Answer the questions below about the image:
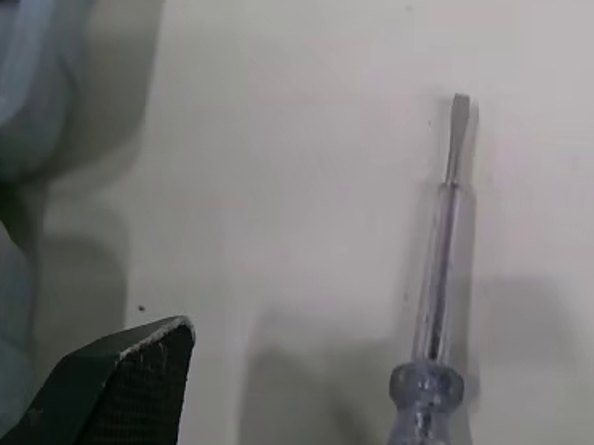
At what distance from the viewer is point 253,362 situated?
11.3 cm

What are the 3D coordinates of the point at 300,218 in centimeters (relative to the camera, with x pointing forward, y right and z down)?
(12.5, 0.1, -0.1)

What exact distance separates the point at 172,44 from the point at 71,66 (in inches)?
0.87

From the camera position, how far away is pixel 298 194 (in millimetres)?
127

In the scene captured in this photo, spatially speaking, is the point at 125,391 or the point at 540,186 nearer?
the point at 125,391

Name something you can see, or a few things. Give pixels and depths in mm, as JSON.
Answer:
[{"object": "screwdriver", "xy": [418, 444], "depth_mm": 102}]

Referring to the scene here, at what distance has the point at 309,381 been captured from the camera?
0.110 m

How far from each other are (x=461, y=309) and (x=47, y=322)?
7.9 cm

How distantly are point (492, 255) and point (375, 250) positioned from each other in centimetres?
2.2

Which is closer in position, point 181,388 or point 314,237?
point 181,388

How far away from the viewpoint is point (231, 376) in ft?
0.370

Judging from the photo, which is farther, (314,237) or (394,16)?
(394,16)

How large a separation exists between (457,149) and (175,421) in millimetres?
76

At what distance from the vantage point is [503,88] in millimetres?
132

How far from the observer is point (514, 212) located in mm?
119

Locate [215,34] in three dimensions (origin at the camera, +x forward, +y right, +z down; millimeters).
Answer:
(147, -18, -42)

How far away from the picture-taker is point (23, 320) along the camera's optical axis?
11.7 centimetres

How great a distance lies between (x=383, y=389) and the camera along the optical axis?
108mm
